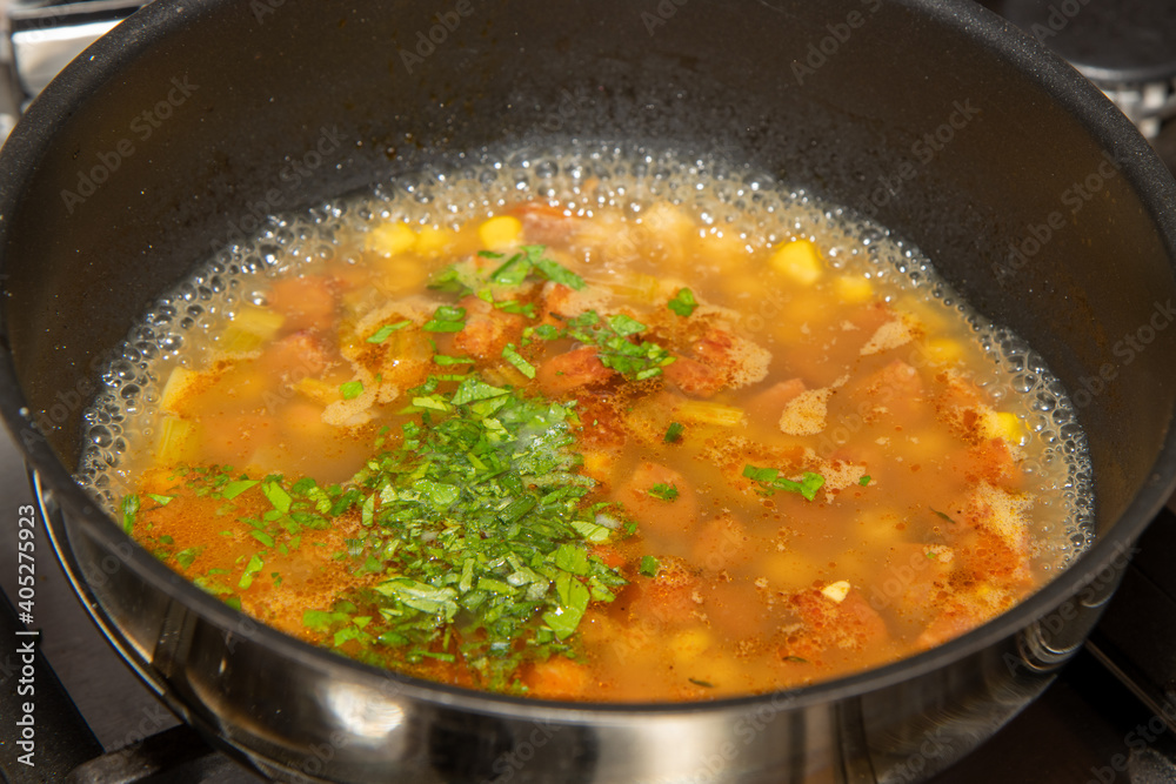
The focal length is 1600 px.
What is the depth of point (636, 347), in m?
0.348
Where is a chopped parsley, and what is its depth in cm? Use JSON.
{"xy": [453, 535], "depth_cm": 30.1}
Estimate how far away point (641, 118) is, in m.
0.387
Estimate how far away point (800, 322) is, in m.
0.359
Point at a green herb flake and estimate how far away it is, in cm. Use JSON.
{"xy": [783, 483], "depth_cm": 32.2}
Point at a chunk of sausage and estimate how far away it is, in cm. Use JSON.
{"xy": [659, 508], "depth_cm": 31.7}
